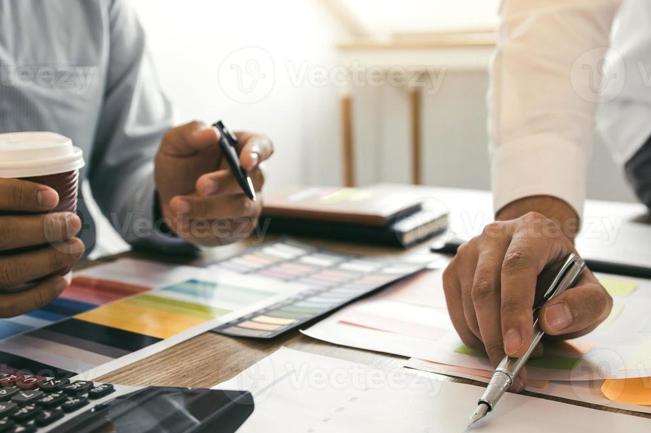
depth of the silver fountain pen @ 519,362
(A) 1.072 metres (B) 0.542 metres
B
